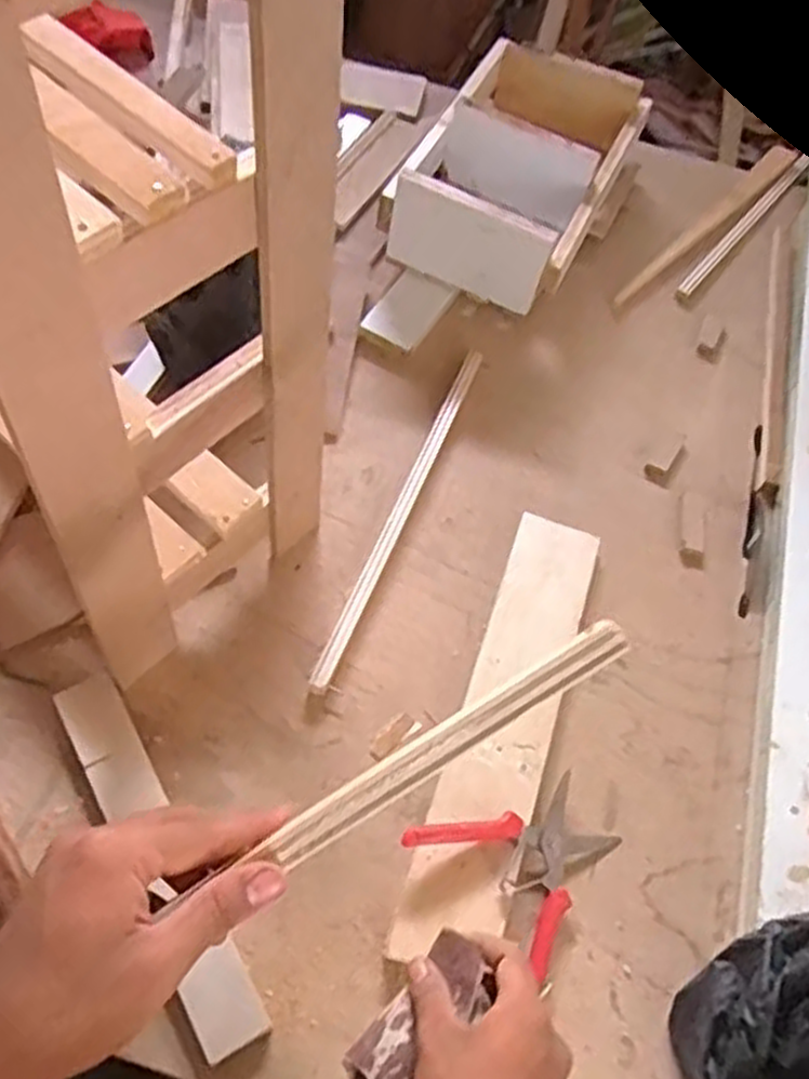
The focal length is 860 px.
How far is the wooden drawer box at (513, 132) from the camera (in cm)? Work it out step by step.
Edges: (572, 59), (453, 288)
Physical span ≈ 31.1 cm
Span in pixels = √((572 - 453)² + (288 - 59)²) = 258 px
Distance = focal length · physical span / span in pixels = 860 · 31.1 / 258 = 103.7 cm
